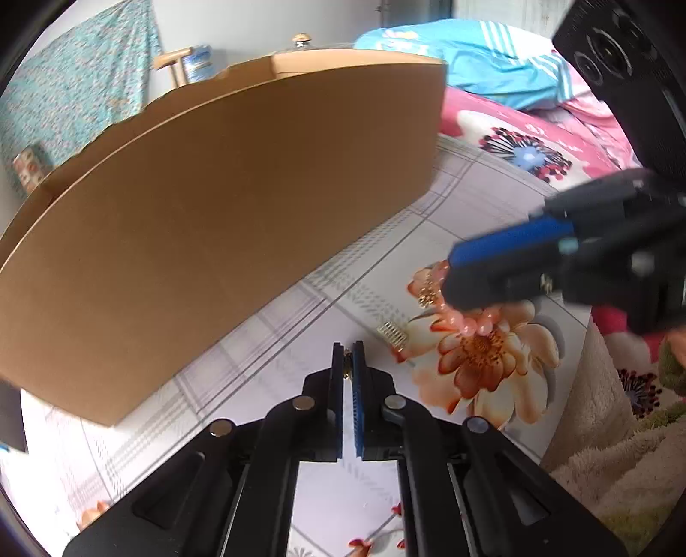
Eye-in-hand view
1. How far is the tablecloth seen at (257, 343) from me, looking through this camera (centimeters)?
Around 13.7 centimeters.
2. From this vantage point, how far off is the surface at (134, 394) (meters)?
About 0.104 meters from the camera.
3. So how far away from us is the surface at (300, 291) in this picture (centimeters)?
About 15.5 centimeters.
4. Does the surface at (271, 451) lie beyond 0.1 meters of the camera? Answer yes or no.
No.
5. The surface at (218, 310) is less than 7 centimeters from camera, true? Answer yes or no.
No.
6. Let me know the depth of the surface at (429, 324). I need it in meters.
It's 0.139 meters away.
